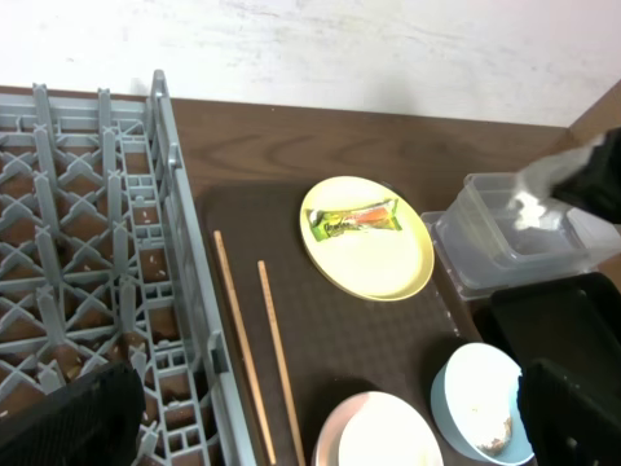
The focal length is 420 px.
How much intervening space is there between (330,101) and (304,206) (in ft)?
0.778

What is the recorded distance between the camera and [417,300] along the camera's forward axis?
1.701ft

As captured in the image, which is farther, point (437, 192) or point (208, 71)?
point (437, 192)

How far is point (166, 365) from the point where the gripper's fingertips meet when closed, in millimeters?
312

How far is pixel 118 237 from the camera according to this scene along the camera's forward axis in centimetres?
36.6

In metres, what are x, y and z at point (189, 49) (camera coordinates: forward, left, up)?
(0.524, 0.149, 0.227)

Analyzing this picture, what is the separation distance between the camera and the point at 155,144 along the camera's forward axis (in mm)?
467

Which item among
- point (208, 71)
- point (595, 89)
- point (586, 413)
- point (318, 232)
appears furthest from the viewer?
point (595, 89)

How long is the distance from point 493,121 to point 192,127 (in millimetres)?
621

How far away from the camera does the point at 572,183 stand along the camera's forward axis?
1.302ft

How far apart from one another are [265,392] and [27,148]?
0.350 meters

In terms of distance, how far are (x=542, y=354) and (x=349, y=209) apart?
319 millimetres

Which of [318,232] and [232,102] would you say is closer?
[318,232]

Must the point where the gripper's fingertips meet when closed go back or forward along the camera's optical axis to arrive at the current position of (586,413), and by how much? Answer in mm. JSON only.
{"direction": "back", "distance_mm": 25}

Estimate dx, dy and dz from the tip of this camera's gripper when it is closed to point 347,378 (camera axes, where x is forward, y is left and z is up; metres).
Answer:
(0.334, -0.036, -0.115)

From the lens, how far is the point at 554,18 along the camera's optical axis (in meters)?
0.672

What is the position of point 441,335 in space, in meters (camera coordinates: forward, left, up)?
(0.500, -0.159, -0.124)

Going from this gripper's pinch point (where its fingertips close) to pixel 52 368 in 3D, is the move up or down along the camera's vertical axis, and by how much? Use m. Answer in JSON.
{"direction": "down", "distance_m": 0.072}

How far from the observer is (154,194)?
1.499 ft

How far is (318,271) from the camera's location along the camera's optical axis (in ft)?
1.612

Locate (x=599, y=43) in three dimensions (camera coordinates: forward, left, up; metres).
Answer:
(0.756, -0.539, 0.353)

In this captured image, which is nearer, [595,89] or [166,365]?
[166,365]

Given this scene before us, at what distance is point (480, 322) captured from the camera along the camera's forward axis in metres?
0.527

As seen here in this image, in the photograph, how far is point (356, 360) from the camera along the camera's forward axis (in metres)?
0.443

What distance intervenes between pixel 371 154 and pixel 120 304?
43.6 centimetres

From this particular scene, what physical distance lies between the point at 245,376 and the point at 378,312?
0.174m

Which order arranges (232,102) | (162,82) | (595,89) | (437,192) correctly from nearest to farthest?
(162,82), (232,102), (437,192), (595,89)
